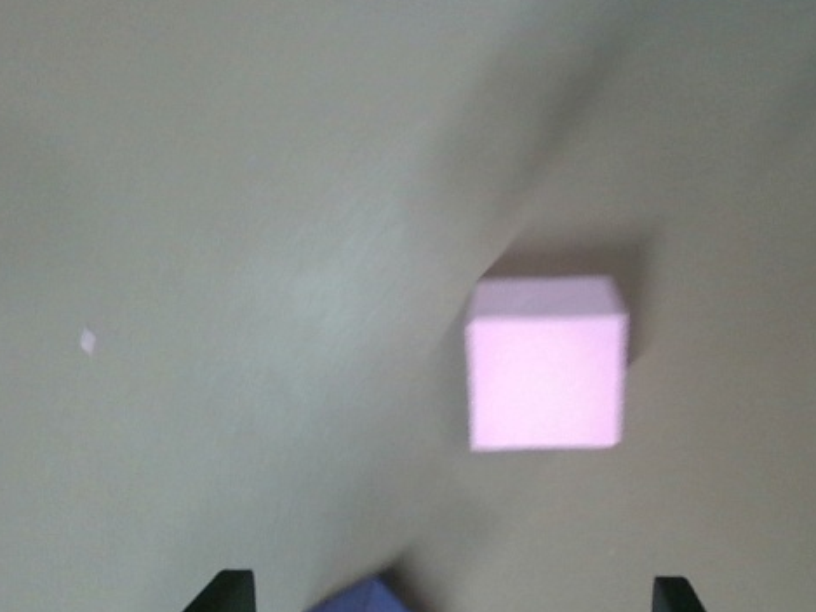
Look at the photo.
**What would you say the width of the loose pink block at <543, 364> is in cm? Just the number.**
6.6

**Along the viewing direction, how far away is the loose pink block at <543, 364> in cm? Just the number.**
28.1

